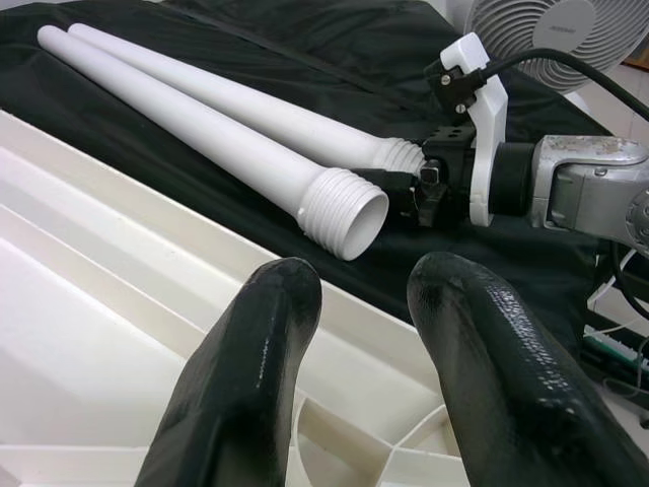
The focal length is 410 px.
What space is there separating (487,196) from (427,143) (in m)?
0.056

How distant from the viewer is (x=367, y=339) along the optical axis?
24.2 centimetres

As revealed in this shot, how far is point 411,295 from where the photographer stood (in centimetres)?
10.4

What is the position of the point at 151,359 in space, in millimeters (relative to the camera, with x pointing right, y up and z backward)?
(-100, -66, -232)

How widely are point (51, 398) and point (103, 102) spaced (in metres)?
0.327

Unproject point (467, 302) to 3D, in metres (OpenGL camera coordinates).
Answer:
(0.024, -0.011, -0.072)

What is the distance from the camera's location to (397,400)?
0.227 meters

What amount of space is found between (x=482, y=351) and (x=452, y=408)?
0.068 ft

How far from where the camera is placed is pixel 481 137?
0.272 meters

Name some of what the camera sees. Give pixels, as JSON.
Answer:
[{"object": "fan", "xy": [553, 30]}]

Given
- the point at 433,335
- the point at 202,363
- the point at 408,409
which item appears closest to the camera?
the point at 202,363

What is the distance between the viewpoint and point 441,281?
0.275 feet

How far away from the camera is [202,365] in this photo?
0.064 m

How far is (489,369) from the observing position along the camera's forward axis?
6.3 centimetres

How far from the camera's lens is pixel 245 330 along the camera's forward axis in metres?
0.067

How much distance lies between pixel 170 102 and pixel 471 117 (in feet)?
0.889

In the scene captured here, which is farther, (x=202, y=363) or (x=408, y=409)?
(x=408, y=409)

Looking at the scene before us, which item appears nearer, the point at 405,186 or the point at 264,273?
the point at 264,273
